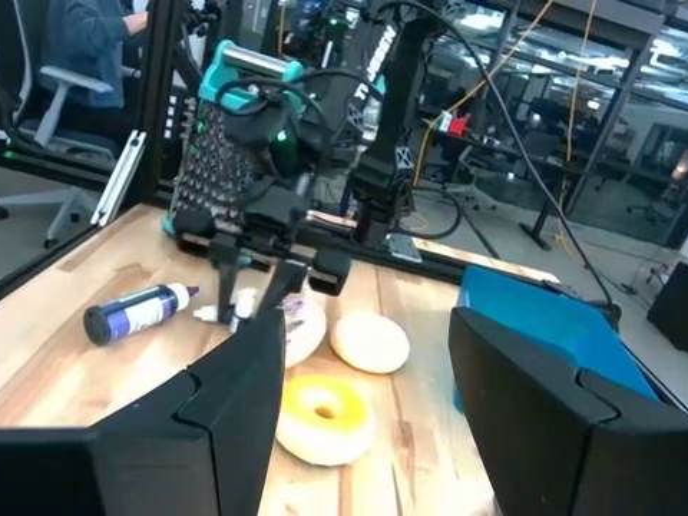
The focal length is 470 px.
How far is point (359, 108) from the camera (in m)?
0.540
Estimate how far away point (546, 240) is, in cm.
435.4
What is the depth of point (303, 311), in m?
0.495
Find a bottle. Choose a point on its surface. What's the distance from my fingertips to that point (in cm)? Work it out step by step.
Where the fingertips would meet: at (379, 333), depth ≈ 10.9 cm
Bottle: at (134, 313), depth ≈ 40.6 cm
Ahead = object depth - fingertip depth = 40.6 - 10.9 = 29.7 cm
Right of the fingertips ≈ -18.5 cm
Down from the fingertips ≈ 3.3 cm
Distance = sqrt(ahead^2 + right^2 + down^2) = sqrt(29.7^2 + (-18.5)^2 + 3.3^2) = 35.1 cm
